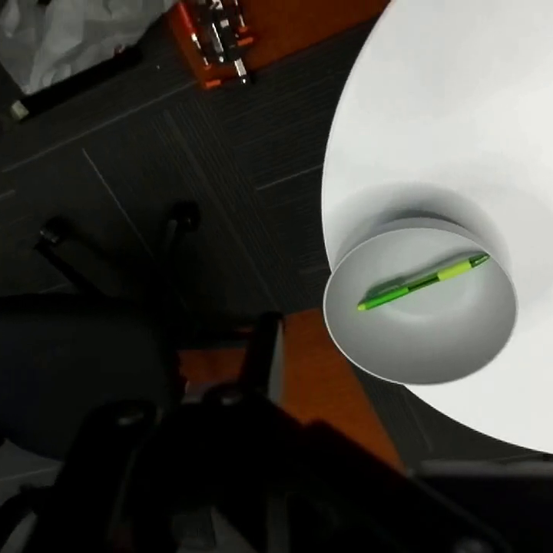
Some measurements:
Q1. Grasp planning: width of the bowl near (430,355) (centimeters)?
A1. I'd estimate 16.7 centimeters.

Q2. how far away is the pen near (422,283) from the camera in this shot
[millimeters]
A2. Close to 529 millimeters.

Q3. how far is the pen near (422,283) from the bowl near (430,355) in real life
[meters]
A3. It comes to 0.072 meters.

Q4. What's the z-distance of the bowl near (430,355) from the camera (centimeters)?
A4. Roughly 54.3 centimeters.

